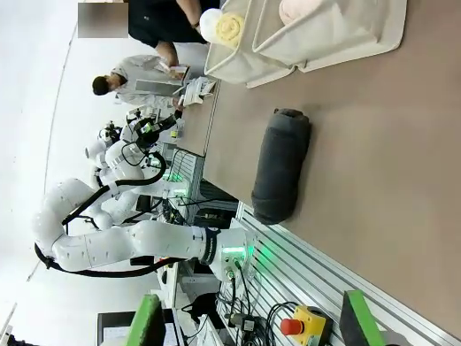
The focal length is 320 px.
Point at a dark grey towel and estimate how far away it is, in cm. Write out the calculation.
Location: (288, 130)
Endpoints: (268, 223), (292, 109)
Size in pixels = √((292 - 268)² + (223 - 109)²) = 116 px
Real size ≈ 21.0 cm
Distance from the camera = focal length · real size / size in pixels = 320 · 21.0 / 116 = 57.9 cm
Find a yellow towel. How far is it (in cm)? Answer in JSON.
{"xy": [230, 24], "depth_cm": 58.5}
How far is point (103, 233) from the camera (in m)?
0.91
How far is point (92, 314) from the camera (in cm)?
343.7
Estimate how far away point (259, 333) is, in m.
0.93
